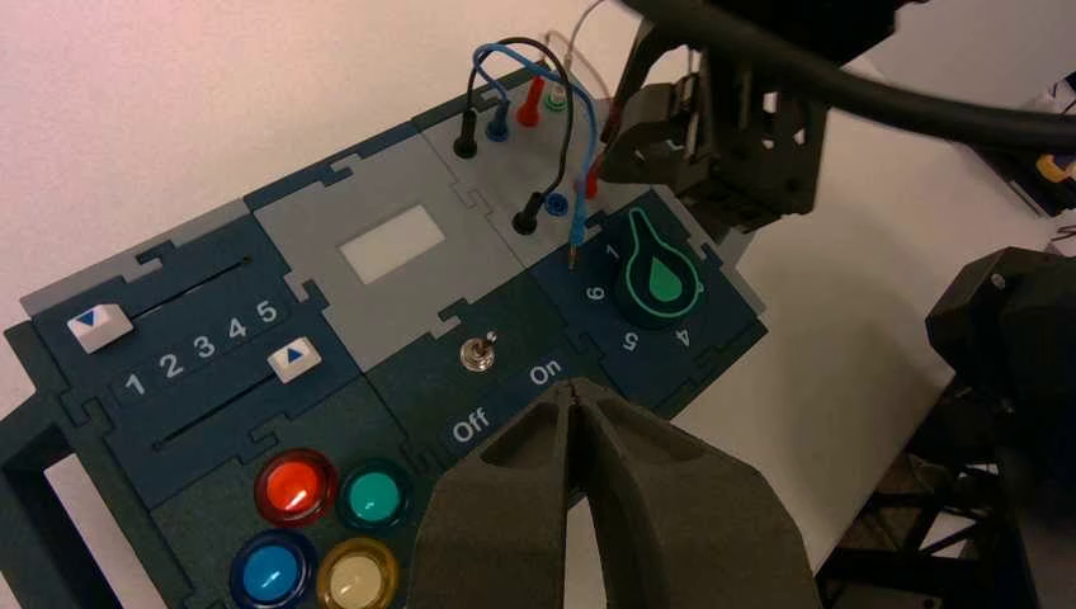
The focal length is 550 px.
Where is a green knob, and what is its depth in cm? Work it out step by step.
Location: (659, 284)
Opposite edges: (617, 302), (673, 248)
Apparent size = sqrt((673 - 617)^2 + (302 - 248)^2) = 78 px
Real size: about 4.3 cm
Depth = focal length * real size / apparent size = 550 * 4.3 / 78 = 30.3 cm
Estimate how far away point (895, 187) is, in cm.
50.2
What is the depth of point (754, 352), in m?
0.408
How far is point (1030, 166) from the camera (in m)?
0.537
